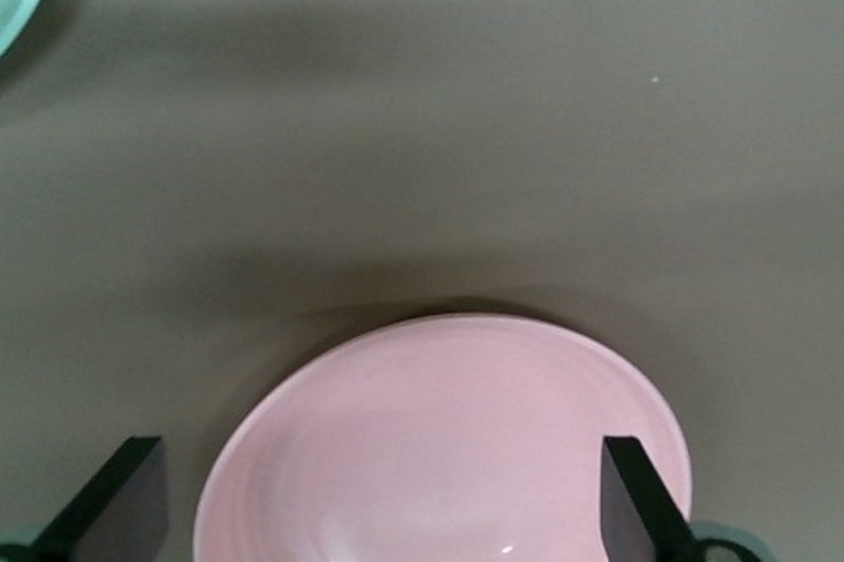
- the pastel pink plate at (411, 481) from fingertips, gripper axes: right by 0.002 m; down by 0.077 m; forward by 0.135 m
